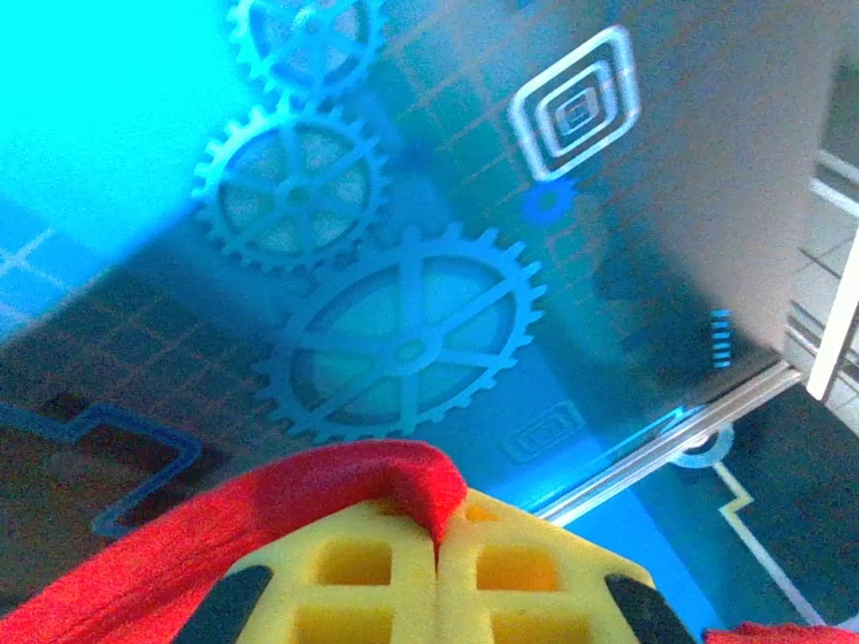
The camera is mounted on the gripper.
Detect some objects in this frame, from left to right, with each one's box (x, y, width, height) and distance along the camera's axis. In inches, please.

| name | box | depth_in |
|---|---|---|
| blue gear-print panel | [0, 402, 203, 136] | 19.6 |
| blue gear-print panel | [193, 99, 195, 173] | 13.1 |
| blue gear-print panel | [228, 0, 157, 101] | 11.1 |
| blue gear-print panel | [256, 224, 290, 219] | 18.9 |
| blue gear-print panel | [523, 177, 54, 48] | 16.8 |

